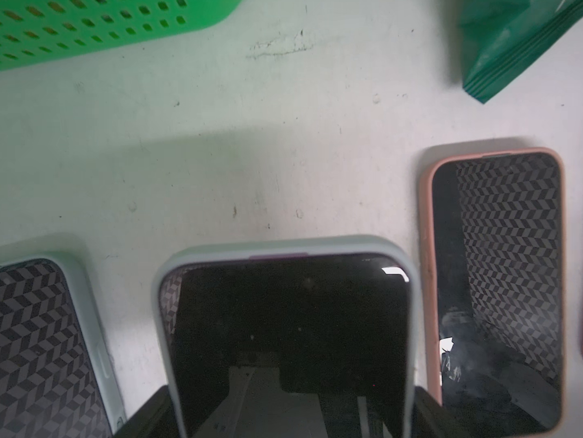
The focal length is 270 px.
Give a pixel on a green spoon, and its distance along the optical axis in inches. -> I can't see the green spoon here.
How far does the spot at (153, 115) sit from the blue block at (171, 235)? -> I can't tell, because I don't see any blue block.
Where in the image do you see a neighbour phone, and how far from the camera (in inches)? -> (8, 348), 4.4 in
